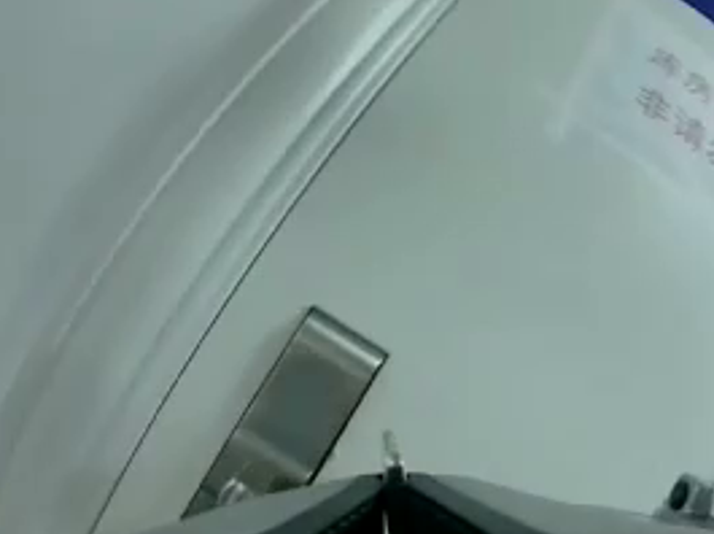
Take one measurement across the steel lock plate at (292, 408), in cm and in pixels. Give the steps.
Real size: about 7.1 cm
Edges: (245, 406), (331, 457)
Size in pixels = sqrt((331 - 245)^2 + (457 - 406)^2) = 100 px
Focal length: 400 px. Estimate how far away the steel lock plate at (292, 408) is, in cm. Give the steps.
Distance from the camera = focal length * real size / size in pixels = 400 * 7.1 / 100 = 28.4 cm
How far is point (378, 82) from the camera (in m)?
0.34
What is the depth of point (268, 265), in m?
0.31
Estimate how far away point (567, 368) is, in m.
0.30
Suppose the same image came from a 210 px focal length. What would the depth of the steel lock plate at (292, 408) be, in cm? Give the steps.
Distance from the camera = focal length * real size / size in pixels = 210 * 7.1 / 100 = 14.9 cm
